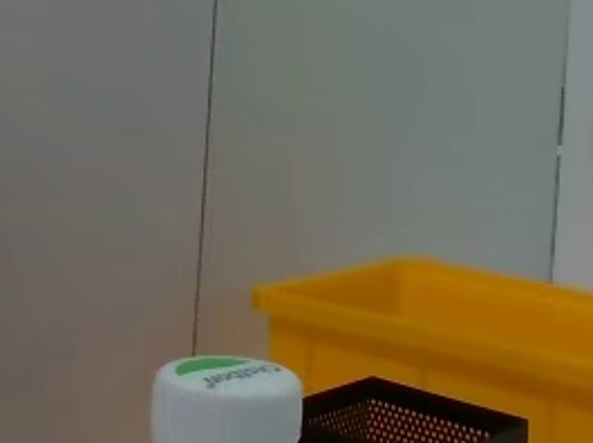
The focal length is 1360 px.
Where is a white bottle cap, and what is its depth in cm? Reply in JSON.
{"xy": [224, 412], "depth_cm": 27.9}
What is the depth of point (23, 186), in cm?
61.0
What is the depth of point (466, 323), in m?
0.729
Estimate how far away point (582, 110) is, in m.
1.020
